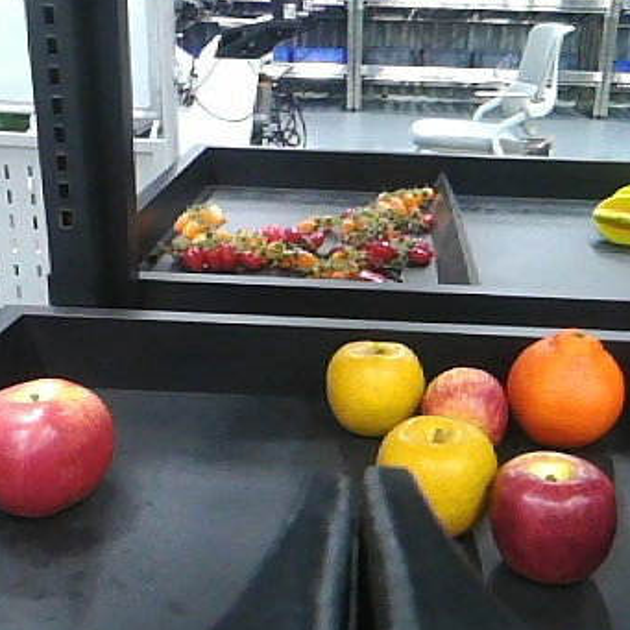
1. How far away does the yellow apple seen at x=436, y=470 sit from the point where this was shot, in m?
0.599
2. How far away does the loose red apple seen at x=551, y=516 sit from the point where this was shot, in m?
0.554
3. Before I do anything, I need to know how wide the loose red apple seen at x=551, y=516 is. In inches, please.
3.0
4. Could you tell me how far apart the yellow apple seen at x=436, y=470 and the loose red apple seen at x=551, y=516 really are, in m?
0.082
